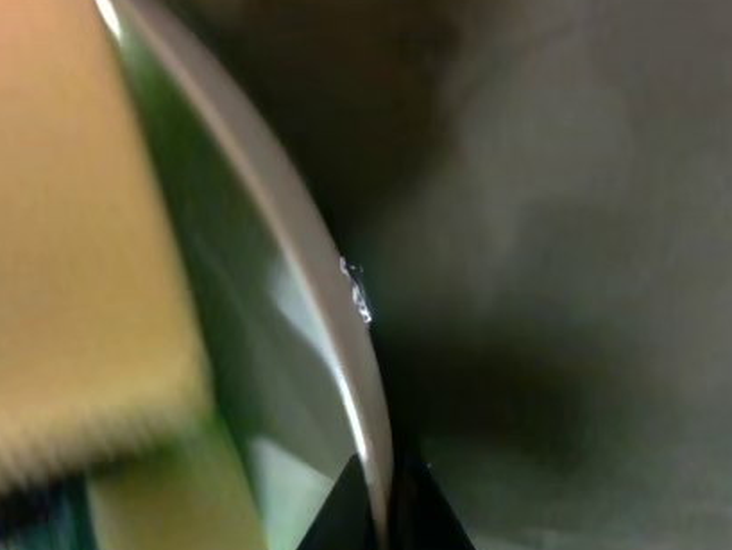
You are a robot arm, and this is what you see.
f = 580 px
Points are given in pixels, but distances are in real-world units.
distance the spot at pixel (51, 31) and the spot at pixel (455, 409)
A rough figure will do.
8 cm
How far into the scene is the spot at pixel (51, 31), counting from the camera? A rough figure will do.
7 cm
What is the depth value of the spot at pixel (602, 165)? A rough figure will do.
7 cm
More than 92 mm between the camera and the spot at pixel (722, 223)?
No
